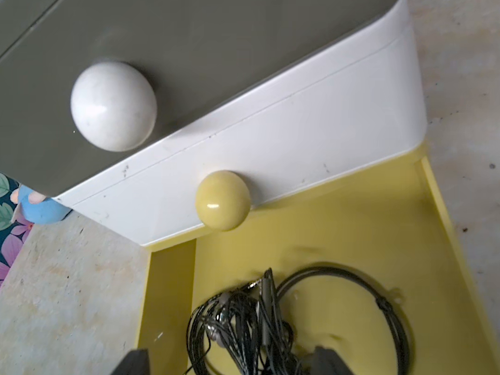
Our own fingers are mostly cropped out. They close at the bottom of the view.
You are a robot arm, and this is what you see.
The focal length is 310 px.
1. fingertips to the mustard-yellow plastic drawer at (372, 223), forward component along the gripper's axis only, in mm?
119
2. What forward distance along the approach axis separates the fingertips from the knob at (112, 94), in mm?
41
3. wrist camera vertical offset from the gripper's centerline to the knob at (112, 94)
(Unit: mm) Count down as positive.
-68
4. Is the mustard-yellow plastic drawer at (372, 223) located on the left relative to the gripper in this image? True or false?
False
5. If I wanted my jaws lined up with the knob at (112, 94), how far would I slide sideways, in mm? Positive means left.
37
